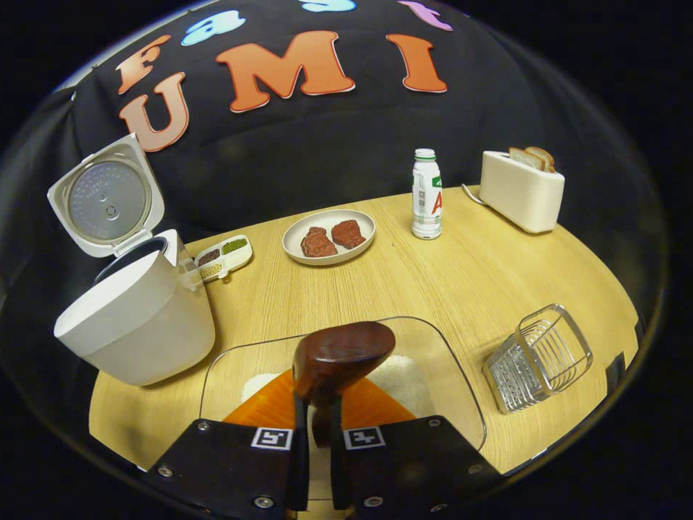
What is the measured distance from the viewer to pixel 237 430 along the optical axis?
0.056 m

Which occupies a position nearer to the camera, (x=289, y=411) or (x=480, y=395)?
(x=289, y=411)

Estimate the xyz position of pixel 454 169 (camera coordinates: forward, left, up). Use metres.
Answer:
(0.682, -0.383, 0.351)

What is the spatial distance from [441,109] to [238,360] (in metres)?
0.879

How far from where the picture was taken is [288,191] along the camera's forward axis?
0.685 metres

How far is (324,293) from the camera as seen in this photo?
0.378m

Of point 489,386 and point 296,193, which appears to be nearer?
point 489,386

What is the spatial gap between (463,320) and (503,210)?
1.201 feet

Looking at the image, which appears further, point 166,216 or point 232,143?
point 166,216

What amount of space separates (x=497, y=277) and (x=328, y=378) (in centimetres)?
37.2

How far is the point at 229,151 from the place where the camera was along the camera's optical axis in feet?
1.808

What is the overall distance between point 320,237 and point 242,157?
0.387 m

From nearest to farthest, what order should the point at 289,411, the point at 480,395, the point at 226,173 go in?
1. the point at 289,411
2. the point at 480,395
3. the point at 226,173

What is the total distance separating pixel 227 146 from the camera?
540 millimetres

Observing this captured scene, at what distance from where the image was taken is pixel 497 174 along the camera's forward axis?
17.31 inches

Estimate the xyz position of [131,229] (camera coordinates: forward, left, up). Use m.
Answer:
(0.324, 0.447, 0.079)

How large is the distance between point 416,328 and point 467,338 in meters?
0.073

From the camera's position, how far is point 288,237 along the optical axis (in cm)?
52.3

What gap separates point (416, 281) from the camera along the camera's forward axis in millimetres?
365

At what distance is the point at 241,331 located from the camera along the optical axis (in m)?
0.327

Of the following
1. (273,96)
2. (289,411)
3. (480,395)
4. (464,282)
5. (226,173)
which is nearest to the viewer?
(289,411)

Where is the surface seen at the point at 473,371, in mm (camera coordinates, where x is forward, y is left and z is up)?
(213, -155, -146)

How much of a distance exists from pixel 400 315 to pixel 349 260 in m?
0.177
